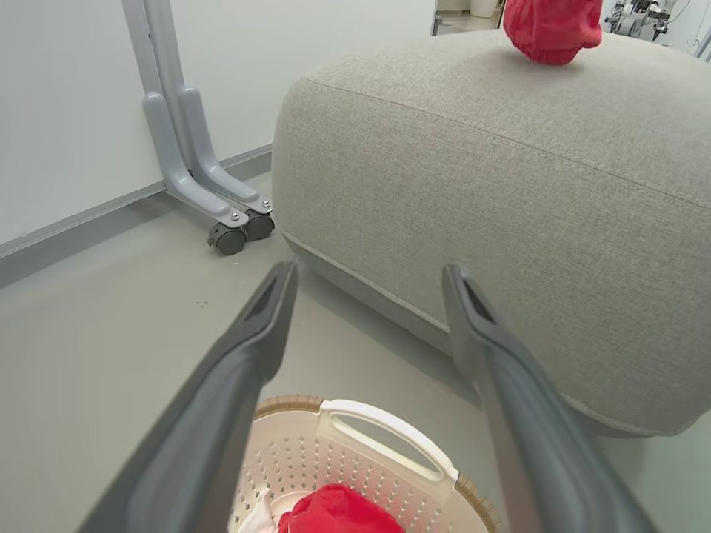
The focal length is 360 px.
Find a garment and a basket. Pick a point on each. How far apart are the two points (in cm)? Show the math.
Garment: pixel (551, 27), depth ≈ 35.4 cm
Basket: pixel (310, 452), depth ≈ 32.2 cm
Difference across the image ≈ 46.9 cm
Depth difference = 35.4 - 32.2 = 3.2 cm
Distance = sqrt(difference across the image^2 + depth difference^2) = sqrt(46.9^2 + 3.2^2) = 47.0 cm
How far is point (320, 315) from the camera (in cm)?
56.5
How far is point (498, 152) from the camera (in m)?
0.317
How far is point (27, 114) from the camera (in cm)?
48.0
